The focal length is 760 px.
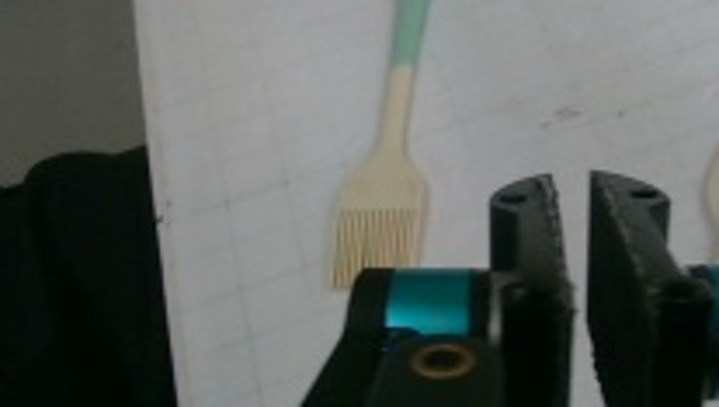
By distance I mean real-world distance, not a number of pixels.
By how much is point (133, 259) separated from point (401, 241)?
0.785 feet

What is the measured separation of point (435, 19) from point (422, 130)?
0.060 meters

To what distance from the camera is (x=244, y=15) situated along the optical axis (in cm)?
35.8

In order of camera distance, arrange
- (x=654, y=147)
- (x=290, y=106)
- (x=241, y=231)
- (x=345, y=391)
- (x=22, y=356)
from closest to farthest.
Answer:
(x=345, y=391)
(x=654, y=147)
(x=241, y=231)
(x=290, y=106)
(x=22, y=356)

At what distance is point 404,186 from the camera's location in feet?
0.921

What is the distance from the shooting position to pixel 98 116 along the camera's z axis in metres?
1.269

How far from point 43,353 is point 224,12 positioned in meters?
0.196

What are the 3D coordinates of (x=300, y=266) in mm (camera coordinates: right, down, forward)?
(-20, 23, 281)

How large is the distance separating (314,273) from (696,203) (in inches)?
5.47

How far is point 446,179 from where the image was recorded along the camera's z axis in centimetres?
28.5

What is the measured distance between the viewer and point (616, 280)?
0.090 metres

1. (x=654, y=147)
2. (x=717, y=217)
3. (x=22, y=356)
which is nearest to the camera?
(x=717, y=217)

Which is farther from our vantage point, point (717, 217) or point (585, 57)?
point (585, 57)

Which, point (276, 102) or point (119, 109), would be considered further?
point (119, 109)

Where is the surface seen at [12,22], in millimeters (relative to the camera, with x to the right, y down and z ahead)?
(-592, -314, 1438)

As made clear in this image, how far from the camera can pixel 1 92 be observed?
1.350m

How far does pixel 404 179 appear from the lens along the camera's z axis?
0.283 m

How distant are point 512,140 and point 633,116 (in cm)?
4.8

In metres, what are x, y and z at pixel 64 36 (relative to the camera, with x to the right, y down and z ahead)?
(-0.488, -0.282, 1.384)

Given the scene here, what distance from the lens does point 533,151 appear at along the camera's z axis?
0.282m

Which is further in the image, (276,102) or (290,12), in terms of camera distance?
(290,12)

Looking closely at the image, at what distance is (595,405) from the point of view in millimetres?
227

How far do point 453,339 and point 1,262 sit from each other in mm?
437
